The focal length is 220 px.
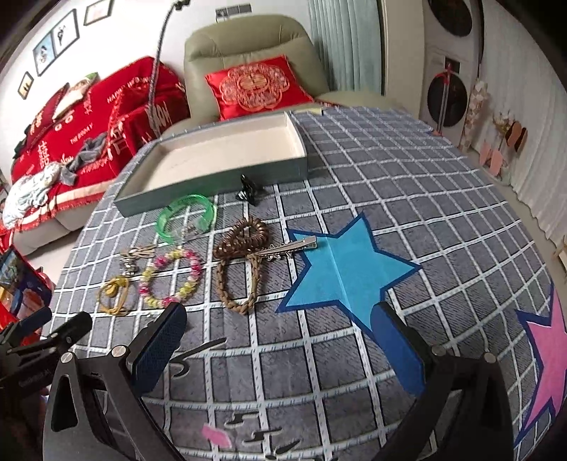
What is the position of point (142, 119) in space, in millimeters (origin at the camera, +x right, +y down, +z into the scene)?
(-612, -556, 732)

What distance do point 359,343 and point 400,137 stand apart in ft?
1.28

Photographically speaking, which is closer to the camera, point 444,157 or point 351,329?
point 351,329

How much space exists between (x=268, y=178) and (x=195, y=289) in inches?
6.18

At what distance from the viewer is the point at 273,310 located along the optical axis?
16.9 centimetres

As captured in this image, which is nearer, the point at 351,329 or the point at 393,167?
the point at 351,329

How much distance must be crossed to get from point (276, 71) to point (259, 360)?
3.564 ft

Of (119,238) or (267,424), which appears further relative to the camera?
(119,238)

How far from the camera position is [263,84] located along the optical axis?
77.0 cm

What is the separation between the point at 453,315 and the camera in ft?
0.44

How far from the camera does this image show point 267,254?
197mm

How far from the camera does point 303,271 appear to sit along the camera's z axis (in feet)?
0.62

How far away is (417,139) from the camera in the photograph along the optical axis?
0.34 metres

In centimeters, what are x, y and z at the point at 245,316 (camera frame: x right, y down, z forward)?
(-2.6, 6.0, 16.7)

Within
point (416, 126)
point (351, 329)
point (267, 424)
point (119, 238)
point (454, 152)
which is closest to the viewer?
point (267, 424)

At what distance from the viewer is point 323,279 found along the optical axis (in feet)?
0.59

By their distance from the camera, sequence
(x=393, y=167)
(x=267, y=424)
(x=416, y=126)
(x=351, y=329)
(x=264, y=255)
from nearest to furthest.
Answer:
(x=267, y=424) → (x=351, y=329) → (x=264, y=255) → (x=393, y=167) → (x=416, y=126)

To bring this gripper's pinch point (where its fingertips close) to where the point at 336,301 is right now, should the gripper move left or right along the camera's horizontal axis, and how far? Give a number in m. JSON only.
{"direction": "right", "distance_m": 0.046}

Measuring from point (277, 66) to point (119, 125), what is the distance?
77.3 cm

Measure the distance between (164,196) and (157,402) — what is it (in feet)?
0.79

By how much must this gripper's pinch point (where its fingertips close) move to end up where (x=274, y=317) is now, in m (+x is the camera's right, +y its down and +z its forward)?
(-0.003, 0.022, 0.035)

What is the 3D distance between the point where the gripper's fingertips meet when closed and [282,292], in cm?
4.9

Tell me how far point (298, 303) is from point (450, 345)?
0.14 m

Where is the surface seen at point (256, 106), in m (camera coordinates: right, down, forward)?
(-0.086, -0.558, 0.770)

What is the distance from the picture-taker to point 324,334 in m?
0.15

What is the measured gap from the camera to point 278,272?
0.19m

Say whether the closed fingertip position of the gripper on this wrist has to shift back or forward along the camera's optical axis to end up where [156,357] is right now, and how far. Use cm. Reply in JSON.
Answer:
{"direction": "back", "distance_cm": 5.9}
